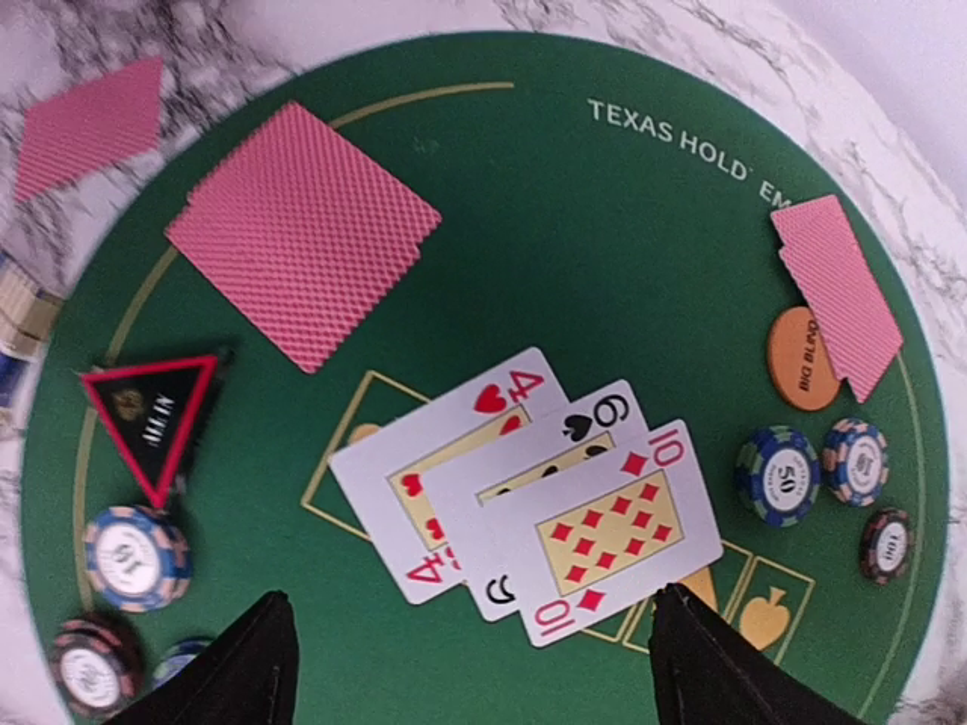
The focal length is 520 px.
### Is the target, the red-rimmed triangle, left or right of where the fingers are?
Left

### lateral delta fingertips to the orange disc at column 801, row 369
(in centimetres)
15.2 centimeters right

### 16 centimeters forward along the gripper axis — would that still leave it short of the red-rimmed triangle?
No

### How far past the fingertips, in the pointing direction, is the orange disc at column 801, row 369? (in centimetres)
12.2 centimeters

